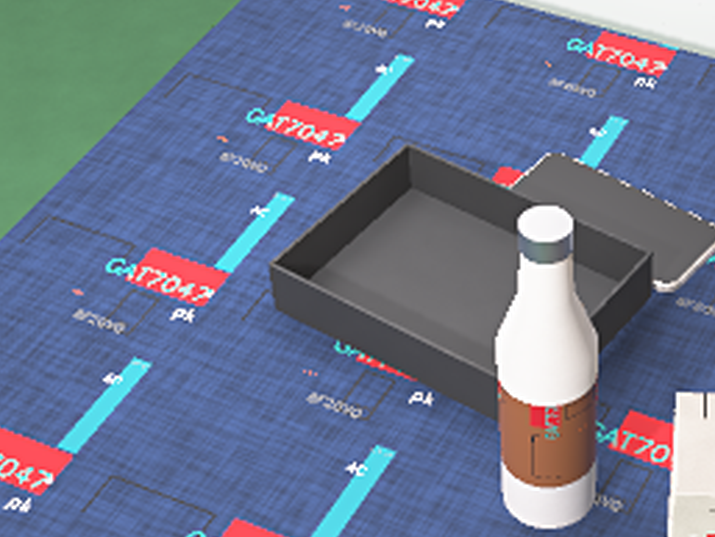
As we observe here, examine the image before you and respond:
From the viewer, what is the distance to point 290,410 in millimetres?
1211

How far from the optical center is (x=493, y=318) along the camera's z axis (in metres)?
1.254

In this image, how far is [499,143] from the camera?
139.8 cm

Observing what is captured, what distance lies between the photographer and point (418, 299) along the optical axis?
1.275 m
